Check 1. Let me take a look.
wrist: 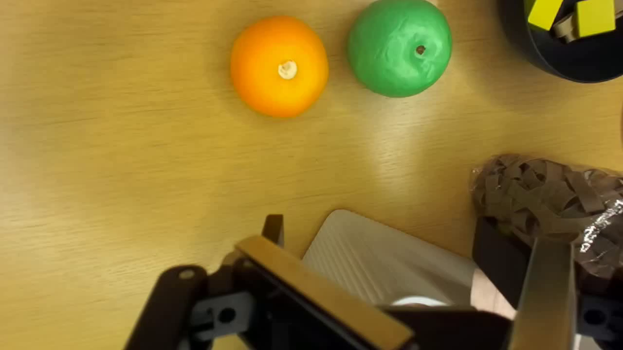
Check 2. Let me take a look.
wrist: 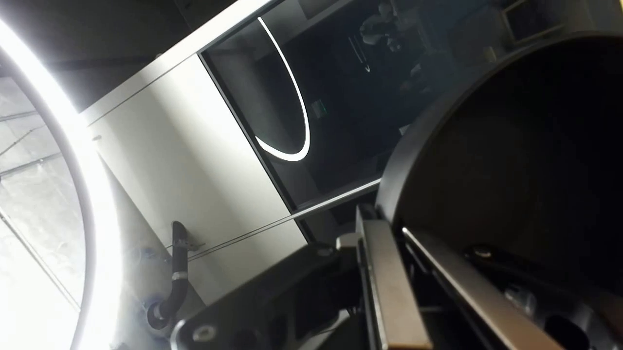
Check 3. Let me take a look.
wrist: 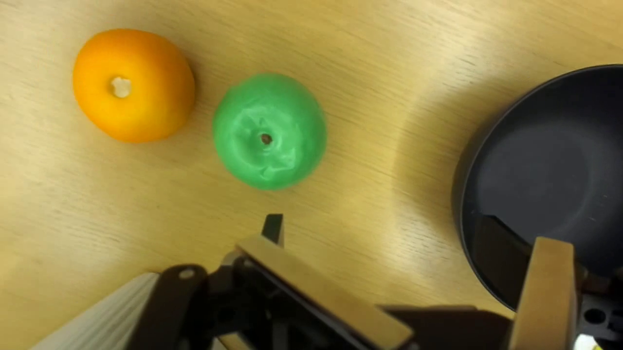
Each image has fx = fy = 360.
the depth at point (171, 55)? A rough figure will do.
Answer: 24 cm
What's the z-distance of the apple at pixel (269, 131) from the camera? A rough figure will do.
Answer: 22 cm
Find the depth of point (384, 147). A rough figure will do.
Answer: 29 cm
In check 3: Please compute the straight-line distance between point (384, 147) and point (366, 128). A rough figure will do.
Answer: 2 cm
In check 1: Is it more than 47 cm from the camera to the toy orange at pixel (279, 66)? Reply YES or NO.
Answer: NO
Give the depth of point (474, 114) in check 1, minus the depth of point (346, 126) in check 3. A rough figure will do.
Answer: 9 cm
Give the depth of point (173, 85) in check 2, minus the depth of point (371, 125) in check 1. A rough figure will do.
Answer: 326 cm
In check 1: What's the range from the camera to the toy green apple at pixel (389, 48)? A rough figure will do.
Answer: 26 cm
